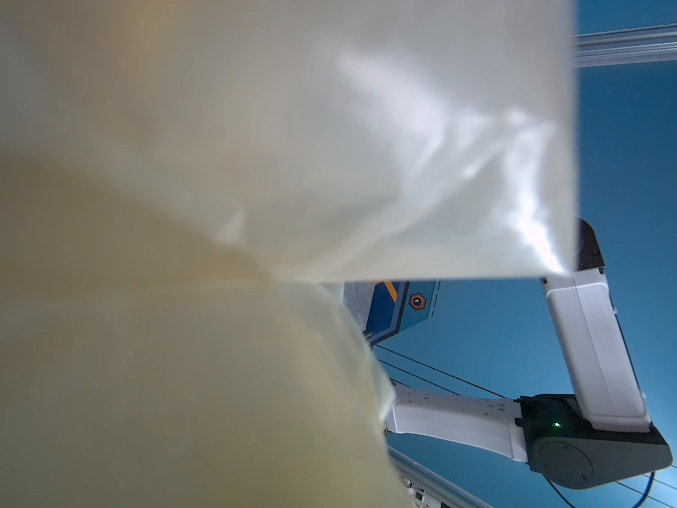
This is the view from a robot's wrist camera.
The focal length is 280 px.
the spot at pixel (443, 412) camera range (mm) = 451
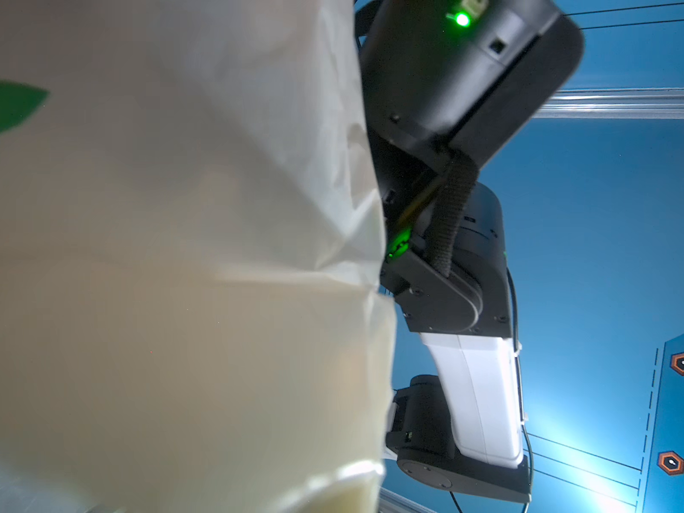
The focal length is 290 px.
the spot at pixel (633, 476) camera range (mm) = 664
